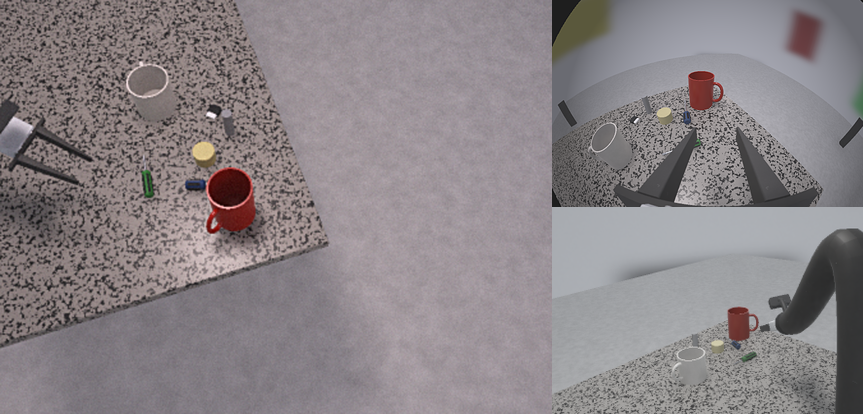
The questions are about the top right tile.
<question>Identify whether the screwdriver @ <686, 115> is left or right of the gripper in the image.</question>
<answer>left</answer>
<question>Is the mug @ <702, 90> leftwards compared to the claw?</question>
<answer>yes</answer>
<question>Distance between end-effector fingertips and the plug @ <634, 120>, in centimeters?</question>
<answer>roughly 32.3 cm</answer>
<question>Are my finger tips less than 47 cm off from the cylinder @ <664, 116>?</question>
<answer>yes</answer>
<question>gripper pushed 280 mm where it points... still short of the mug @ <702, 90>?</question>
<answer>no</answer>
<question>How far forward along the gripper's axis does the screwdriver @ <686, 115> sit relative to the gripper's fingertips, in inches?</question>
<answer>roughly 7.4 in</answer>
